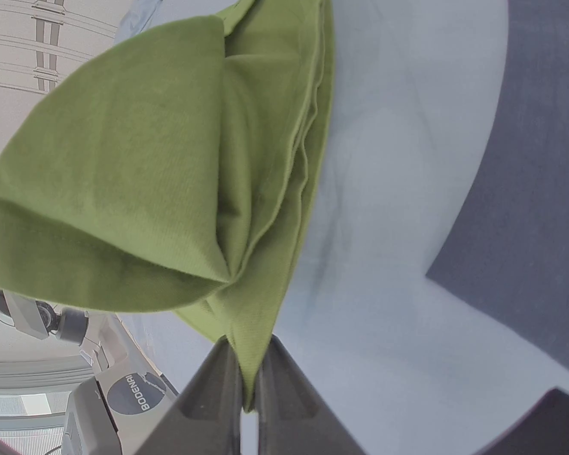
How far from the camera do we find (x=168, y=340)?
19.0cm

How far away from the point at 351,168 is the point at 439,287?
6.0 centimetres

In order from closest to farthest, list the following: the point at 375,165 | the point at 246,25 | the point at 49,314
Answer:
the point at 375,165 → the point at 246,25 → the point at 49,314

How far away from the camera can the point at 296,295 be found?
0.111m

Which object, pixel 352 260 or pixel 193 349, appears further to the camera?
pixel 193 349

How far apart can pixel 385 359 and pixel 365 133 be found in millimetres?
96

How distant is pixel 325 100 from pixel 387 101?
2.9cm

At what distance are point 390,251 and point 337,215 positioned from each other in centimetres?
2.8

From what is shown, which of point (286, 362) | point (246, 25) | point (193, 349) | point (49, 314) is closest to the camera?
point (286, 362)

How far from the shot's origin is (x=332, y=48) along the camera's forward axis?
0.097 metres

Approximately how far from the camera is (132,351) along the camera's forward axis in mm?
282

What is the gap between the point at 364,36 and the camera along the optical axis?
9.2cm

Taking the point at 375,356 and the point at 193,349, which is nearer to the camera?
the point at 375,356

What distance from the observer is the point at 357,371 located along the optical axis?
8.9 centimetres

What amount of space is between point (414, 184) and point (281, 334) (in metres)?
0.095

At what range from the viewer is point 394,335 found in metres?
0.082

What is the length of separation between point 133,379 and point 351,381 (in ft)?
0.968

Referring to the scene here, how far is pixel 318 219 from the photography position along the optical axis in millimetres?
106

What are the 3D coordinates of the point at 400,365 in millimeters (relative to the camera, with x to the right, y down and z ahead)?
(49, 55, 78)

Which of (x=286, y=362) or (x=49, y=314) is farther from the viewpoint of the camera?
(x=49, y=314)

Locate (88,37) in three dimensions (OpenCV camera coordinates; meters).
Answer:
(-1.269, -1.321, 0.821)

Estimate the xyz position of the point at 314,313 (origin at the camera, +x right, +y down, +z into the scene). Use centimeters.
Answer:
(1.5, 4.1, 10.4)

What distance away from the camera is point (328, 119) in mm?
99
